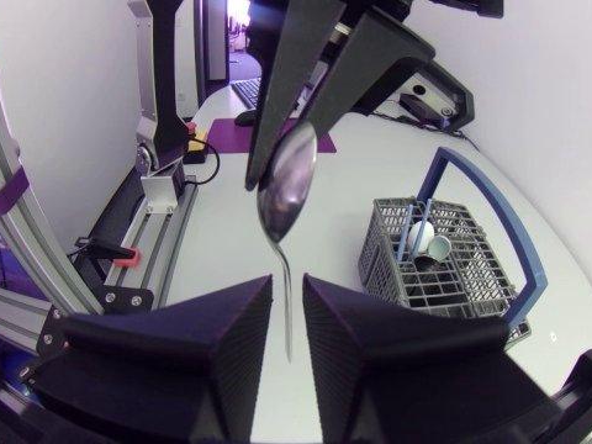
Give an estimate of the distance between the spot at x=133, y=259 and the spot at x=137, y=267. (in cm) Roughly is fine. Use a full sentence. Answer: The straight-line distance between the spot at x=133, y=259 and the spot at x=137, y=267 is 1 cm.
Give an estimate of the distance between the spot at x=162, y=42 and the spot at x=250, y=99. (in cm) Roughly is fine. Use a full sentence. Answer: The straight-line distance between the spot at x=162, y=42 and the spot at x=250, y=99 is 73 cm.
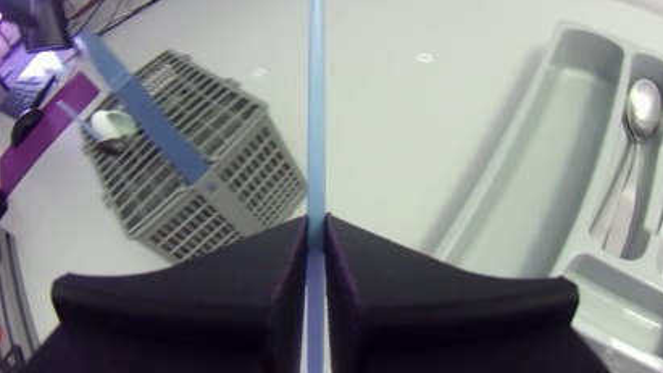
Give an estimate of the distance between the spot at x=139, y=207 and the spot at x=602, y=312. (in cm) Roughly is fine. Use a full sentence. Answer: The straight-line distance between the spot at x=139, y=207 and the spot at x=602, y=312 is 36 cm.
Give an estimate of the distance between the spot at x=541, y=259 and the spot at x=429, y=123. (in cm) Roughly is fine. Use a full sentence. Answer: The straight-line distance between the spot at x=541, y=259 and the spot at x=429, y=123 is 18 cm.
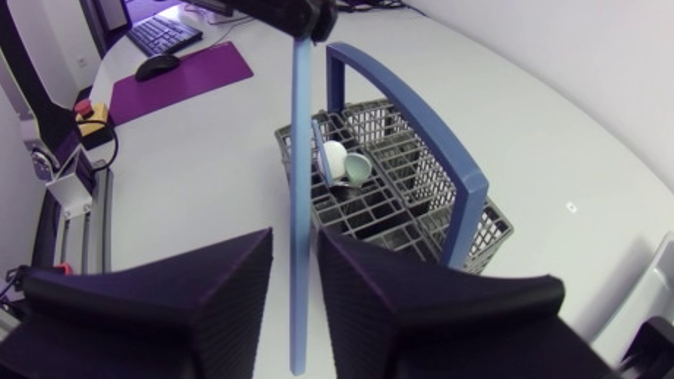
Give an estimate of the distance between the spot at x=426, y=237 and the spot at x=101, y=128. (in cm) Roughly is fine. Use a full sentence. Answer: The straight-line distance between the spot at x=426, y=237 and the spot at x=101, y=128 is 61 cm.
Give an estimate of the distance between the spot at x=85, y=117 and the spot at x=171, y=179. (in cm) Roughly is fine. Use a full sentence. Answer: The straight-line distance between the spot at x=85, y=117 and the spot at x=171, y=179 is 27 cm.
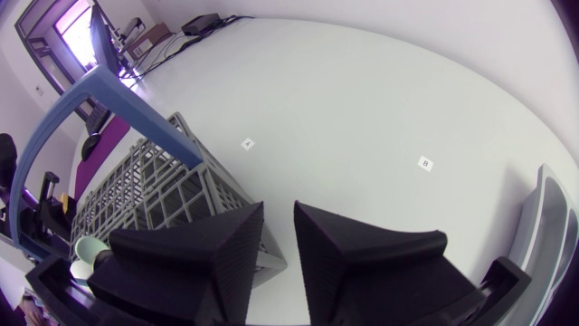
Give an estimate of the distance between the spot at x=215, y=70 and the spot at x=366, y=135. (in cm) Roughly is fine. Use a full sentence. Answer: The straight-line distance between the spot at x=215, y=70 and the spot at x=366, y=135 is 39 cm.
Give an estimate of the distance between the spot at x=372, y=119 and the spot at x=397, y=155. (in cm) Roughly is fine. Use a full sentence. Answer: The straight-line distance between the spot at x=372, y=119 and the spot at x=397, y=155 is 6 cm.
